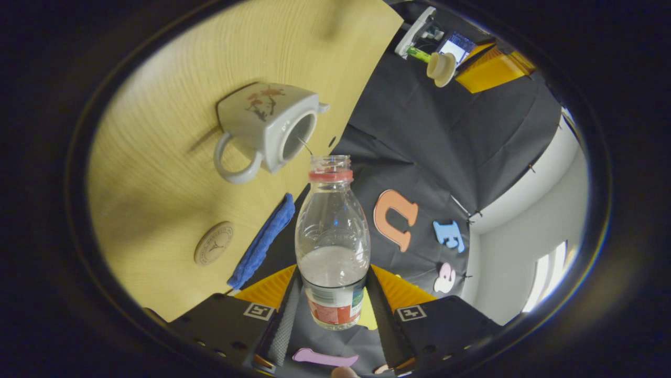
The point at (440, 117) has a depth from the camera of 81.1 centimeters.
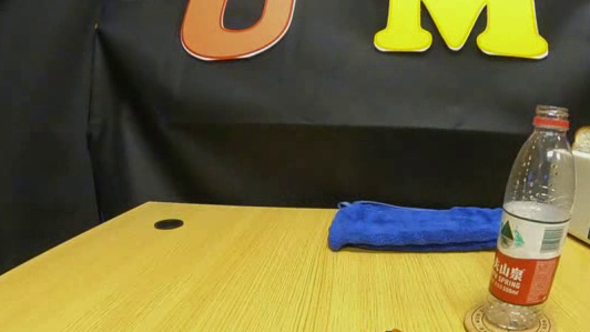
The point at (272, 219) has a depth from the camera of 62.2 centimeters.
